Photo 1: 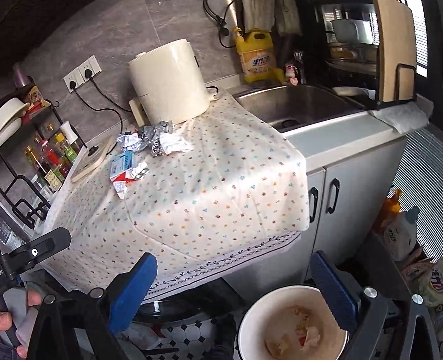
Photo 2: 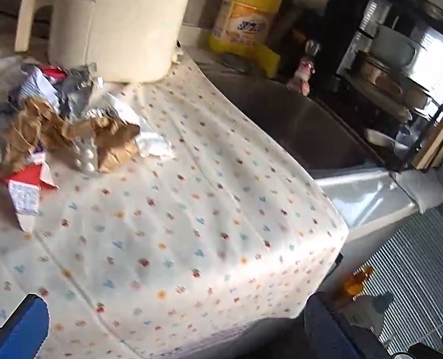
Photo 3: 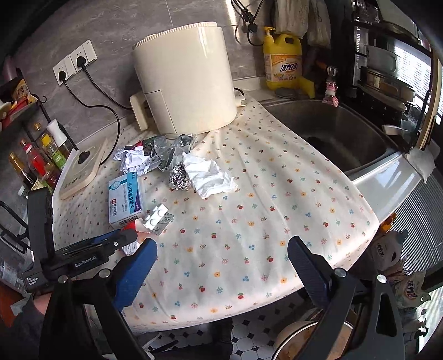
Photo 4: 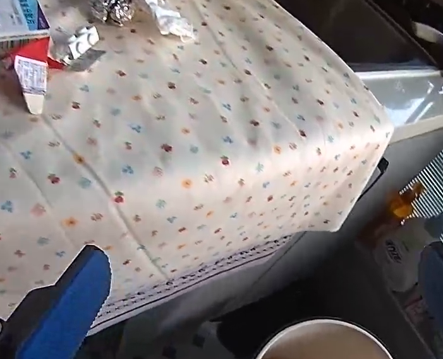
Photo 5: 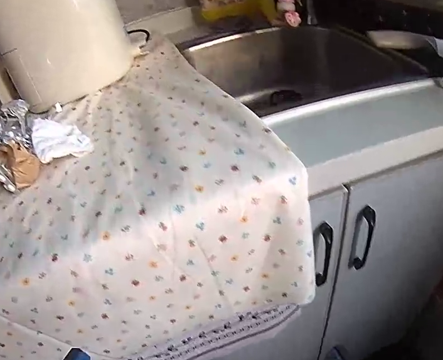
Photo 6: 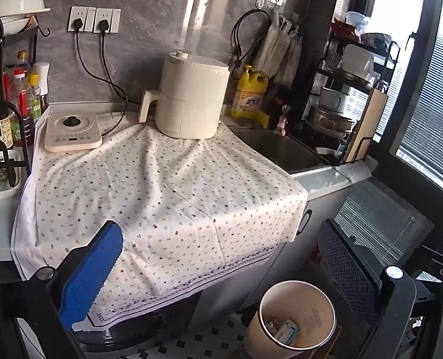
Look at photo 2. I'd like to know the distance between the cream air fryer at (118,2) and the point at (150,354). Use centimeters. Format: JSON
{"result_cm": 46}
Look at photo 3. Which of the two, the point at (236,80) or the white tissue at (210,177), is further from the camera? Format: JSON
{"result": "point at (236,80)"}
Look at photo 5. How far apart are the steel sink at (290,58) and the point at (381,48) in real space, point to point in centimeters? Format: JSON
{"result_cm": 21}
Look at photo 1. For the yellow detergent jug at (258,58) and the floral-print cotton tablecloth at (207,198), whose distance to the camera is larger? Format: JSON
{"result": "yellow detergent jug"}
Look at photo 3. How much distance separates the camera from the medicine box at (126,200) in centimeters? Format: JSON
{"result_cm": 26}
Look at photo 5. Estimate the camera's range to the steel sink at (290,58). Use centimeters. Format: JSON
{"result_cm": 67}
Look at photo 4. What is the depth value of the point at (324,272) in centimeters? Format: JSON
{"result_cm": 116}
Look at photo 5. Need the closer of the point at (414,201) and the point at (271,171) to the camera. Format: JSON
{"result": "point at (271,171)"}
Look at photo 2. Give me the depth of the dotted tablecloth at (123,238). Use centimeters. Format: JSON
{"result_cm": 27}
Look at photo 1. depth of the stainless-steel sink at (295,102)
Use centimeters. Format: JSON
{"result_cm": 65}
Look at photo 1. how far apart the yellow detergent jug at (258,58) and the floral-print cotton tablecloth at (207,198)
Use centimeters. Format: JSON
{"result_cm": 61}
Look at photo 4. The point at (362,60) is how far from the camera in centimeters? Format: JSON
{"result_cm": 70}
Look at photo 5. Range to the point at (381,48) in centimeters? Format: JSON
{"result_cm": 49}
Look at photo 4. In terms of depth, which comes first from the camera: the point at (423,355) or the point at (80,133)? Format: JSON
{"result": "point at (80,133)"}
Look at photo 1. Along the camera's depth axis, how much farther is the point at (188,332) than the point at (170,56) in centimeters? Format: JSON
{"result_cm": 44}
